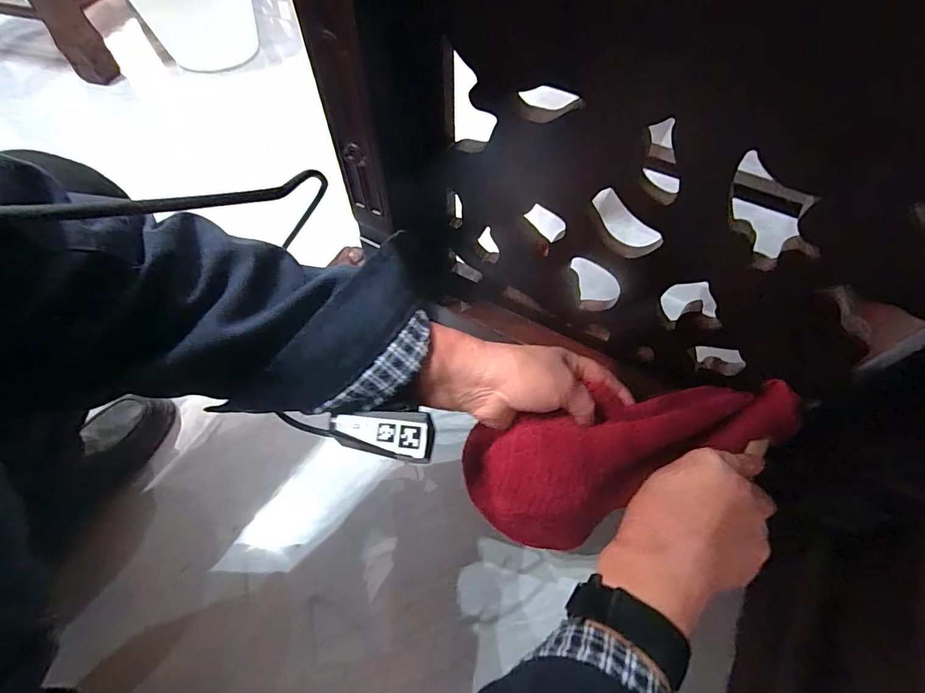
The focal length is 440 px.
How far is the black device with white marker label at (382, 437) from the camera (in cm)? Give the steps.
Endpoints: (330, 433), (435, 433)
True span ≈ 7.1 cm
Apparent span = 435 - 330 = 105 px
Distance = focal length * true span / apparent span = 440 * 7.1 / 105 = 29.8 cm
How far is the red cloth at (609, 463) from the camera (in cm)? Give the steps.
Endpoints: (472, 503), (799, 401)
True span ≈ 28.5 cm
Apparent span = sqrt((799 - 472)^2 + (503 - 401)^2) = 343 px
Distance = focal length * true span / apparent span = 440 * 28.5 / 343 = 36.6 cm
